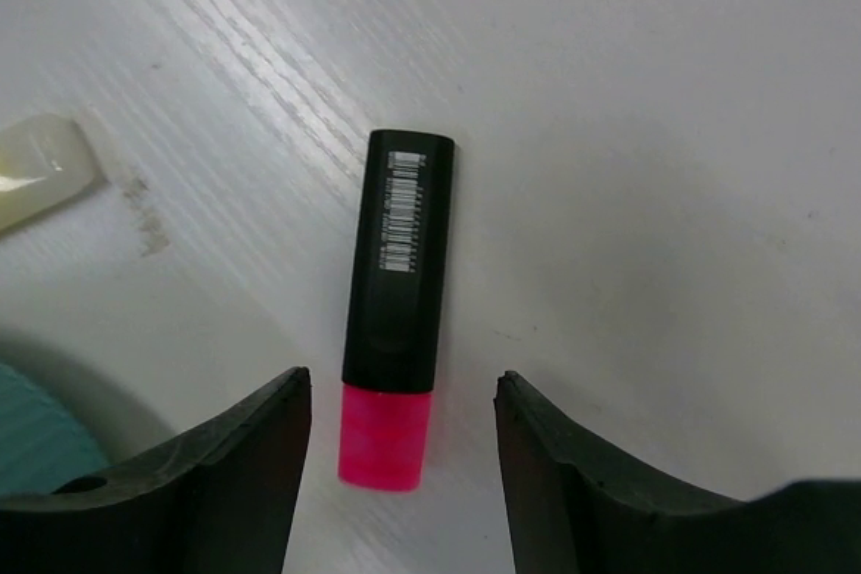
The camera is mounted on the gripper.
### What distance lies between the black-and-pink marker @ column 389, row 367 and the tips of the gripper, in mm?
around 16 mm

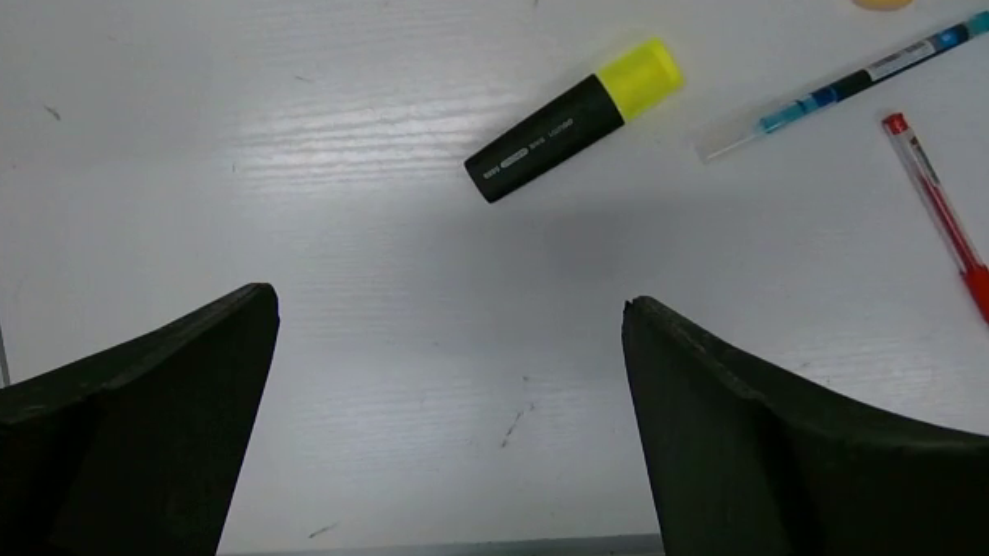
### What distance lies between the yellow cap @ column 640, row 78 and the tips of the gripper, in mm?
around 181 mm

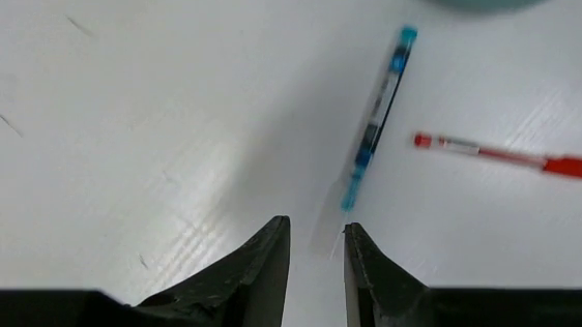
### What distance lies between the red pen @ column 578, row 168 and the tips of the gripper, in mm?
around 199 mm

